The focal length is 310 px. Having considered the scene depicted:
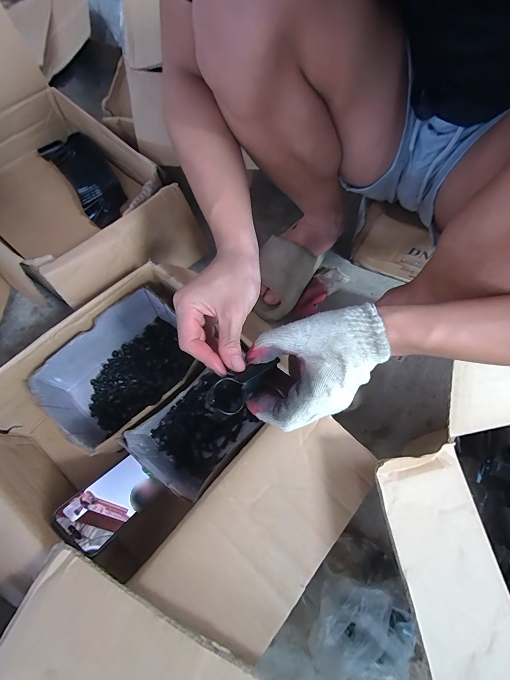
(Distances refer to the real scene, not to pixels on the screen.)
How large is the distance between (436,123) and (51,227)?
2.542 ft

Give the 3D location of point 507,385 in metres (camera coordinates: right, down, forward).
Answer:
(0.303, 0.055, 0.366)

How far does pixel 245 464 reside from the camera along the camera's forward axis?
0.35 metres

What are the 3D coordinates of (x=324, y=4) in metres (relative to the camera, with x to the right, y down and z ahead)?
(0.049, -0.239, 0.218)

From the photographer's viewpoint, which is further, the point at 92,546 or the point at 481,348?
the point at 92,546

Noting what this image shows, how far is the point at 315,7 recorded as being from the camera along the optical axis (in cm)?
21.7

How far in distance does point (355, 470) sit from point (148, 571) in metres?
0.24

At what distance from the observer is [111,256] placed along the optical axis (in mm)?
491

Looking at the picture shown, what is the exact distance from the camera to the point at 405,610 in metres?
0.39

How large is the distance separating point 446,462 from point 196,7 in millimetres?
493

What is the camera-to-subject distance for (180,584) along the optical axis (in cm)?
30.5

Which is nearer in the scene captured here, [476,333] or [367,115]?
[476,333]

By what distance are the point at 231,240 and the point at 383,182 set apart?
26.8 cm

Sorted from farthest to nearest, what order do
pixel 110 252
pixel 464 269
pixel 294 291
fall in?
pixel 294 291, pixel 110 252, pixel 464 269

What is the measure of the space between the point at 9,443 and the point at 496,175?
634mm

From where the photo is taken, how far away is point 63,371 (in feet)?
1.50

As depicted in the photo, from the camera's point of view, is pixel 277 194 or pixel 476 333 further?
pixel 277 194

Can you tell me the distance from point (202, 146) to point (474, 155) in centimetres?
29.3

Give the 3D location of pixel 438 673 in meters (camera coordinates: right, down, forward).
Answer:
(0.148, 0.269, 0.247)

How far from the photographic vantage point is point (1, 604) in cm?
40.8

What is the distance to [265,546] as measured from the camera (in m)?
0.32

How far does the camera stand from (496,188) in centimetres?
25.0

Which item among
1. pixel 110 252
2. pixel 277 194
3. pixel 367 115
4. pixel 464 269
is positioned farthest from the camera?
pixel 277 194
